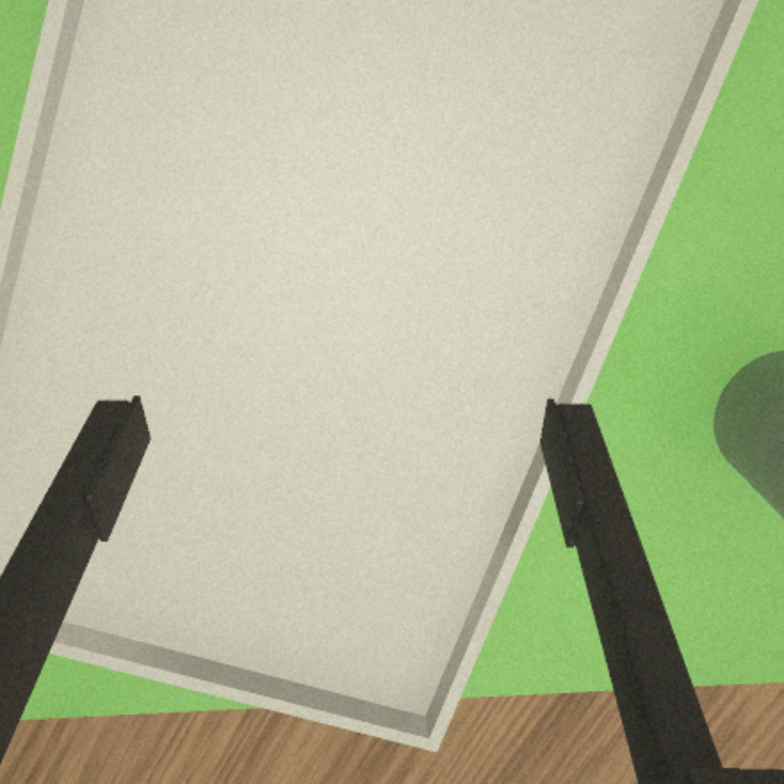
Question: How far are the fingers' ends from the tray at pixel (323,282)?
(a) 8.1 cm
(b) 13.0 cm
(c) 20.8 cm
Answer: (a)

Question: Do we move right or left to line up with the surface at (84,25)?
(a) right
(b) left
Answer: (b)

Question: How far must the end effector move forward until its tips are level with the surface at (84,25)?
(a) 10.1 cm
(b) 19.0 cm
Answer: (a)

